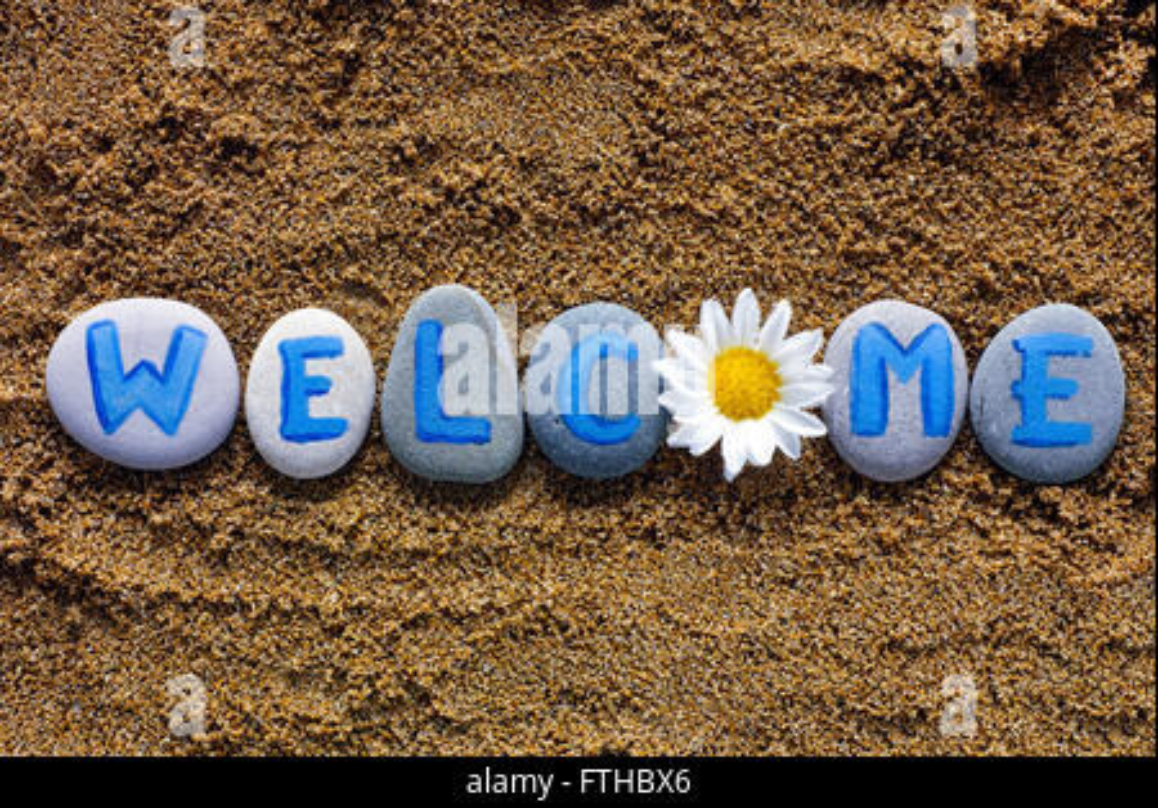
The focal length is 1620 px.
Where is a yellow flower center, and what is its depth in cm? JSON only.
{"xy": [744, 384], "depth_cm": 37.5}
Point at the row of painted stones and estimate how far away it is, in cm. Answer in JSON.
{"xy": [333, 394], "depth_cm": 38.7}
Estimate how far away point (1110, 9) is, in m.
0.389
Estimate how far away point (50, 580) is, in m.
0.391
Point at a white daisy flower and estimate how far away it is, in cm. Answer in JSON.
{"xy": [742, 384], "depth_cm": 37.5}
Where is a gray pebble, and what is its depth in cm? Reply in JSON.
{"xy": [451, 389], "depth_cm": 38.7}
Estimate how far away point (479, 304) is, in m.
0.386
